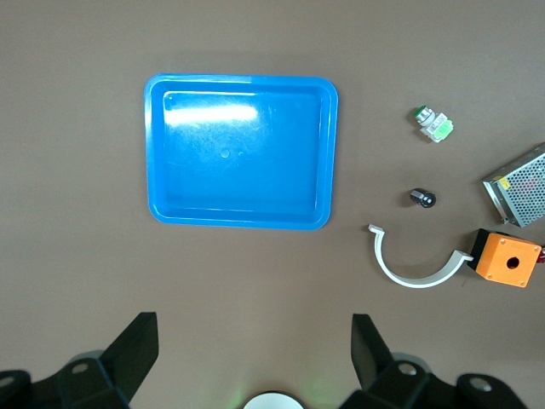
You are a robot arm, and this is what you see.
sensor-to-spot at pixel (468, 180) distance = 59.6 centimeters
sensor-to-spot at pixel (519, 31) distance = 53.8 centimeters
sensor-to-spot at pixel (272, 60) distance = 56.7 centimeters
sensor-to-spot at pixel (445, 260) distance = 62.8 centimeters
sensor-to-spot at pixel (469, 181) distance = 59.7 centimeters
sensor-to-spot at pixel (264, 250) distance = 63.8 centimeters
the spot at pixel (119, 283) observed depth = 66.8 centimeters
